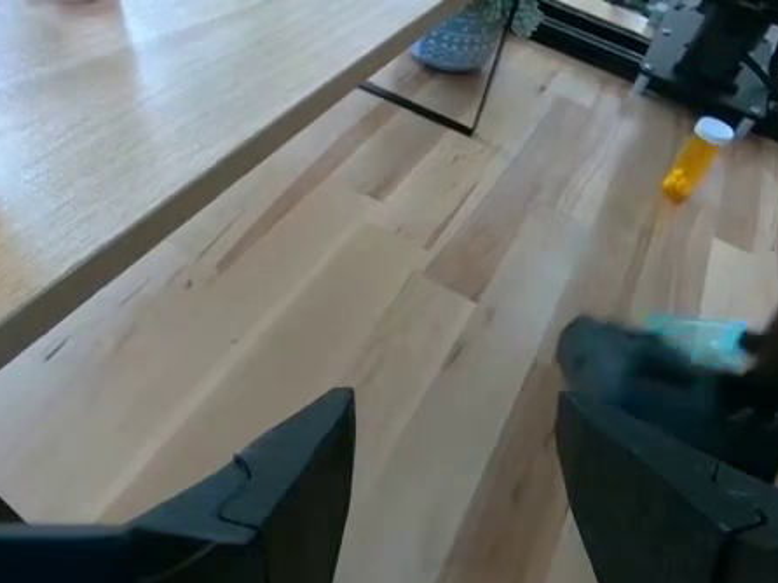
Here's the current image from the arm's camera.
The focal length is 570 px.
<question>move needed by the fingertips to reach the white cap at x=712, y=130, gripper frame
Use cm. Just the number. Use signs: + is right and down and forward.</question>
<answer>(20.9, -4.5, 34.3)</answer>
